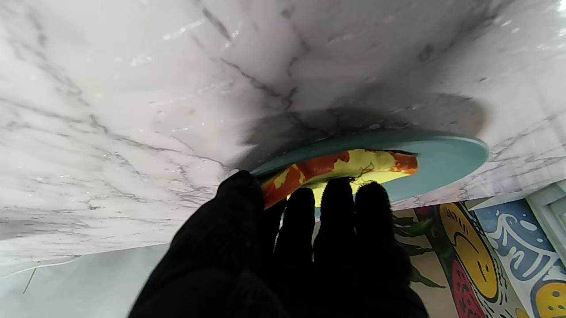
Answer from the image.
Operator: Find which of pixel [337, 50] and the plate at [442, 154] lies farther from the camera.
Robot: the plate at [442, 154]
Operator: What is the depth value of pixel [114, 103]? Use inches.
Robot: 3.4 inches
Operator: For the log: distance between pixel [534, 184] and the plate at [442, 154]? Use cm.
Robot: 44.6 centimetres
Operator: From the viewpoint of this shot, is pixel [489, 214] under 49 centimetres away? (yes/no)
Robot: no
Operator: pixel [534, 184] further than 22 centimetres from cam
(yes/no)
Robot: yes
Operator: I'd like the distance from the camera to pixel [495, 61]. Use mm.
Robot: 93 millimetres
